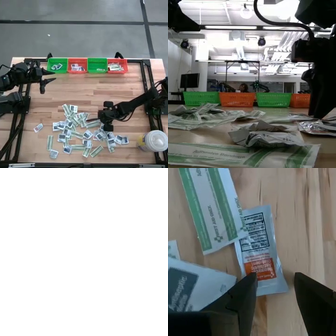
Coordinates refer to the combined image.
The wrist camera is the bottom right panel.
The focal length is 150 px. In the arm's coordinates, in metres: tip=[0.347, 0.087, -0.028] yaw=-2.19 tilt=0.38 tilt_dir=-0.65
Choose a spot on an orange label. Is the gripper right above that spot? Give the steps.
Orange label: at (261, 269)
Spot straight below the gripper: (277, 277)
Error right in the image ~ -0.012 m
Error up in the image ~ 0.008 m
Image right, in the arm's axes = (cos(yaw), sin(yaw)) = (cos(-2.19), sin(-2.19)) = (-0.580, -0.814)
Image up, in the arm's axes = (-sin(yaw), cos(yaw)) = (0.814, -0.580)
Move = error right * image right + error up * image up = -0.012 * (-0.580, -0.814) + 0.008 * (0.814, -0.580) = (0.013, 0.005) m
New position = tip + move = (0.347, 0.087) + (0.013, 0.005) = (0.360, 0.092) m
Distance to move = sqrt(0.013**2 + 0.005**2) = 0.014 m
Lined up (within 0.02 m)? 0.014 < 0.02, so yes
